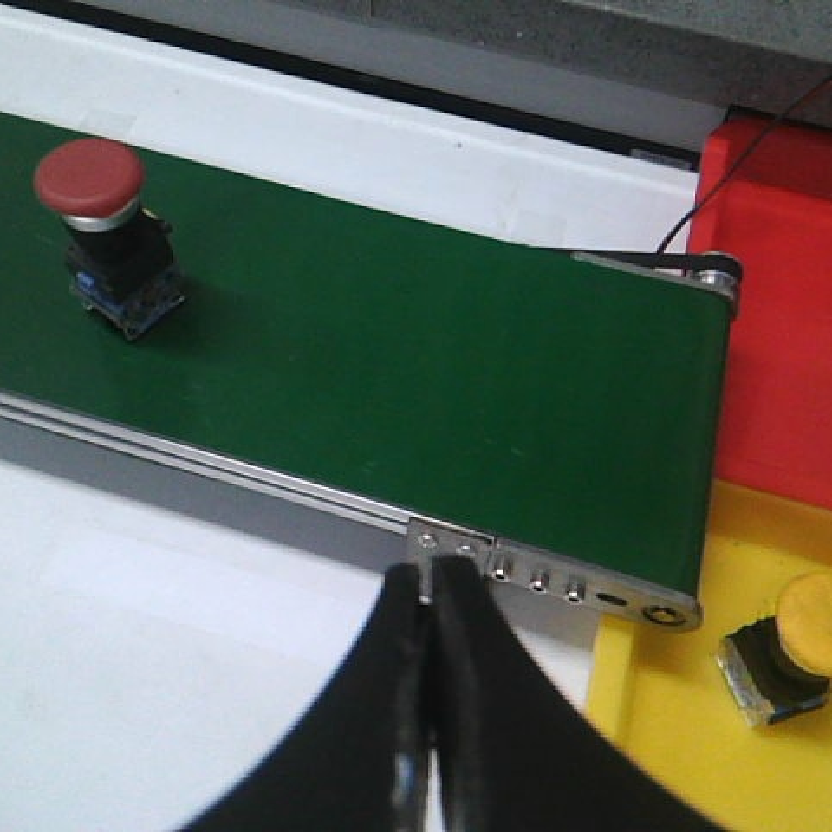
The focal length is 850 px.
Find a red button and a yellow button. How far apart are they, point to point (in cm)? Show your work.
Red button: pixel (87, 177), depth ~ 30.8 cm
Yellow button: pixel (831, 624), depth ~ 30.4 cm
Gap in the image plane ~ 30.8 cm
Depth gap = 30.8 - 30.4 = 0.4 cm
Total distance = sqrt(gap in the image plane**2 + depth gap**2) = sqrt(30.8**2 + 0.4**2) = 30.8 cm
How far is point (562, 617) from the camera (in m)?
0.378
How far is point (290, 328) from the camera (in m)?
0.370
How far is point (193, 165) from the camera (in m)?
0.418
